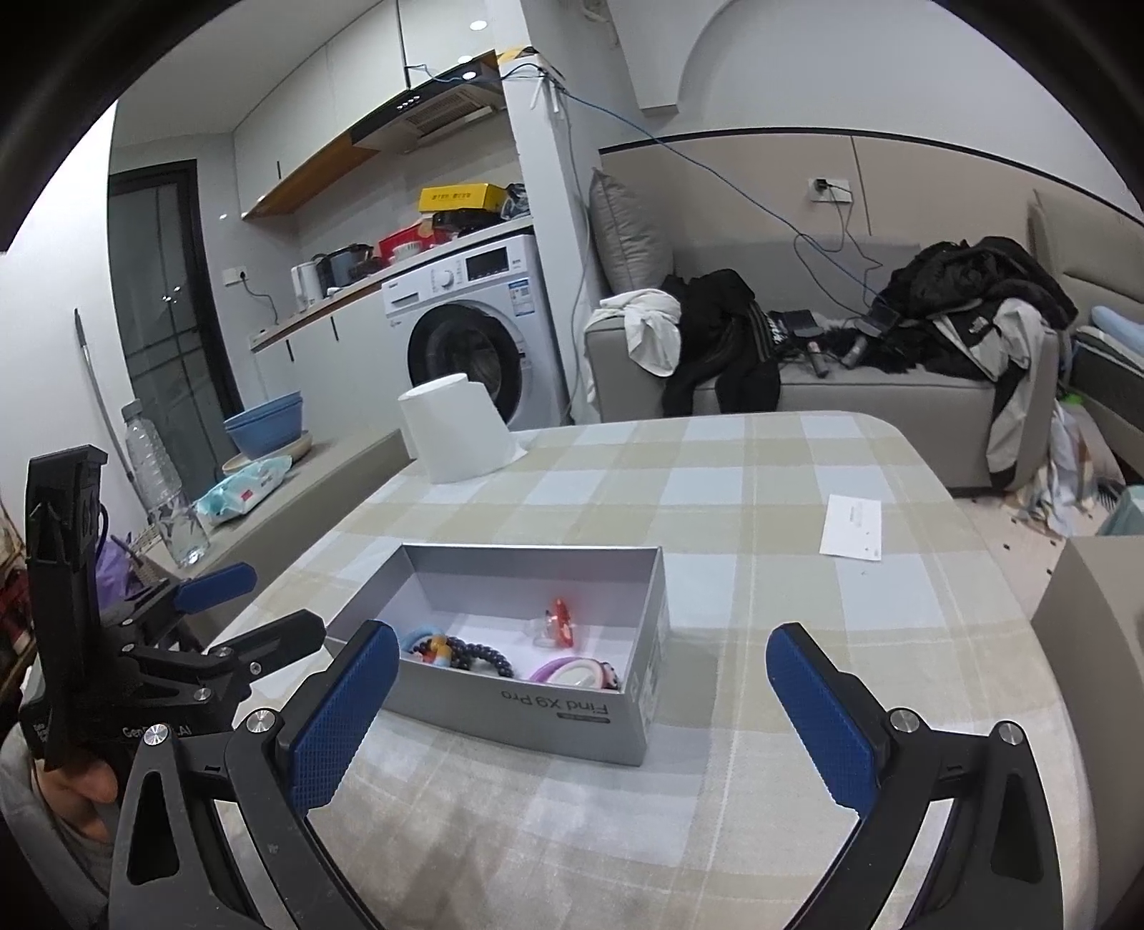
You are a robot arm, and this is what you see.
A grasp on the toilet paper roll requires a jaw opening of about 0.115 meters.
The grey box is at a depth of 0.293 meters.
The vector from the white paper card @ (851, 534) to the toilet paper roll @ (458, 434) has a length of 0.438 meters.
